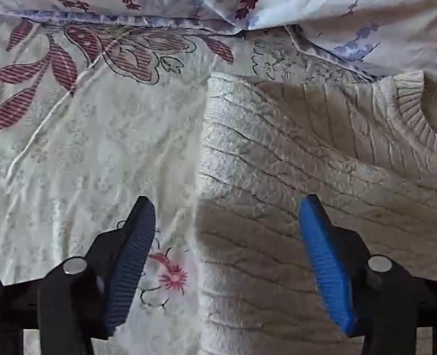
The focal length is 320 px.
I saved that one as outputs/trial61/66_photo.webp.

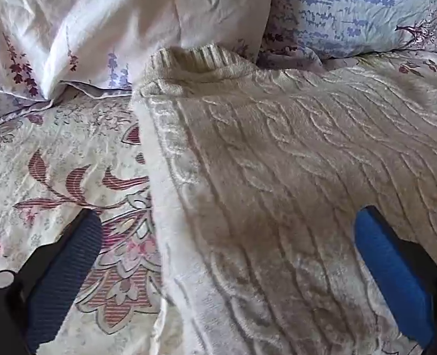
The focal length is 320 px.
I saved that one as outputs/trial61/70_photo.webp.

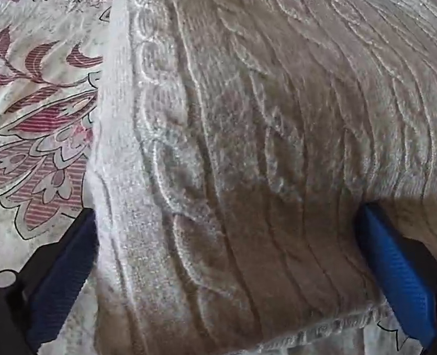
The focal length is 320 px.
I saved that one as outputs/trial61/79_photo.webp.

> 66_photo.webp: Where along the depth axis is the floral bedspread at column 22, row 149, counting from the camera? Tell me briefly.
It's 136 mm away.
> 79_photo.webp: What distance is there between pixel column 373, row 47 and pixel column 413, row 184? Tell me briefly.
Roughly 55 mm in a straight line.
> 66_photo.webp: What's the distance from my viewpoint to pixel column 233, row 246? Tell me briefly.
Its depth is about 129 mm.
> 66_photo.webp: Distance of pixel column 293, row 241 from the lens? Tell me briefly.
I'd estimate 137 mm.
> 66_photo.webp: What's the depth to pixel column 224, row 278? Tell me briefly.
About 123 mm from the camera.
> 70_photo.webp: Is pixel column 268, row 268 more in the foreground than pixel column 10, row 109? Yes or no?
Yes
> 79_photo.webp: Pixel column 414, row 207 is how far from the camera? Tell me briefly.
96 mm.
